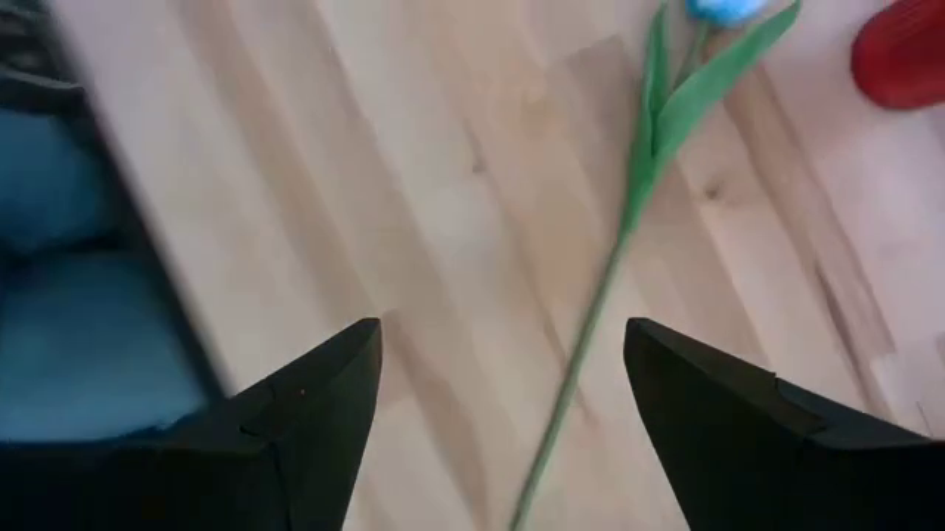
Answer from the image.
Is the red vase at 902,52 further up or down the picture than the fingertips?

The red vase at 902,52 is further up in the picture.

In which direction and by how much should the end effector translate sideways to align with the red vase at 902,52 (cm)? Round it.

17 cm to the right, more or less.

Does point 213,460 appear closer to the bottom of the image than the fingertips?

Yes.

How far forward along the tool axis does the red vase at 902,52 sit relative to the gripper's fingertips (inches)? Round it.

The red vase at 902,52 is 5 in ahead.

